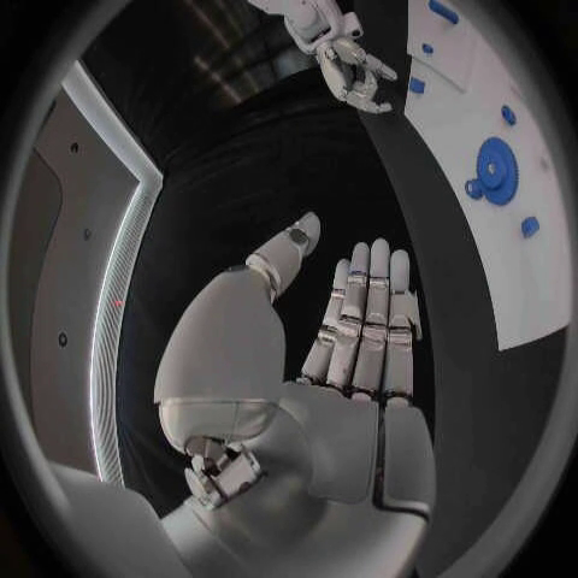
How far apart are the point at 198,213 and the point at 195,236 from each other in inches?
5.71

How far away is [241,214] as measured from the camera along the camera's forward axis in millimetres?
757

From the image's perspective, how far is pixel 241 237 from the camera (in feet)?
2.338

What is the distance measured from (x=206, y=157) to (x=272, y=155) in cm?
62.9

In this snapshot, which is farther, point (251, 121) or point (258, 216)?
point (251, 121)

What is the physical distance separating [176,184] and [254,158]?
70.9 cm

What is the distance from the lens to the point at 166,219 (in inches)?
35.19

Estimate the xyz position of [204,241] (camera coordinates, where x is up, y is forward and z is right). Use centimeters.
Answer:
(19.6, 75.5, -44.9)

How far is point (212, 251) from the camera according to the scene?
0.724 m

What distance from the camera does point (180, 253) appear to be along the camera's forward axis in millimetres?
764

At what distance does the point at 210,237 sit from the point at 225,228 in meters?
0.093

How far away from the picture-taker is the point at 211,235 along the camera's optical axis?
2.487 ft

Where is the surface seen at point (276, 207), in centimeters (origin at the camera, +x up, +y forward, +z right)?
(30.3, 72.3, -7.3)

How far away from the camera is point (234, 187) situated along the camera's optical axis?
32.89 inches

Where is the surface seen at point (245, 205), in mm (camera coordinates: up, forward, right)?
(341, 771, -238)

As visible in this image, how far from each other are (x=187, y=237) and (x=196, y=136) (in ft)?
2.699

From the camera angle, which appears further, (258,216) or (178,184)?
(178,184)

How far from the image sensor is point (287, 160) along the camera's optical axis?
31.77 inches

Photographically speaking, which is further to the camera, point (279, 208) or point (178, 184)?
point (178, 184)

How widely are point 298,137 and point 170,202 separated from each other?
3.199ft

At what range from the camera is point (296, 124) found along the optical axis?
3.001 feet
